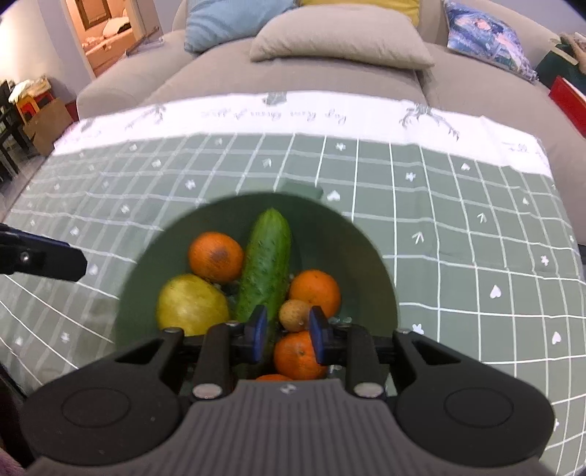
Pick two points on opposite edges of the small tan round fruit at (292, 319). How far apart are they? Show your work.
Actual span ≈ 2.4 cm
Edges: (291, 331), (296, 299)
Span in pixels = √((296 - 291)² + (331 - 299)²) = 32 px
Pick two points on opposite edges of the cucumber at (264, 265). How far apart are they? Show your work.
Actual span ≈ 3.4 cm
Edges: (243, 262), (288, 270)
Span in pixels = √((288 - 243)² + (270 - 262)²) = 46 px
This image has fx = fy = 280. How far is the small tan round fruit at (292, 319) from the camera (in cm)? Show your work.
Depth = focal length · actual span / span in pixels = 280 · 2.4 / 32 = 21.0 cm
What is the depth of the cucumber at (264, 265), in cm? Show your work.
Depth = focal length · actual span / span in pixels = 280 · 3.4 / 46 = 20.7 cm
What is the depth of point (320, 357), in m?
0.096
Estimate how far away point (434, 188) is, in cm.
30.5
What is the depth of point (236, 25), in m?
0.717
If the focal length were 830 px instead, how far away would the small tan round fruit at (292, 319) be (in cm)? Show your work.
Depth = focal length · actual span / span in pixels = 830 · 2.4 / 32 = 62.2 cm
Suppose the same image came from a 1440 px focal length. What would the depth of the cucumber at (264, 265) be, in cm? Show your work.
Depth = focal length · actual span / span in pixels = 1440 · 3.4 / 46 = 106.4 cm
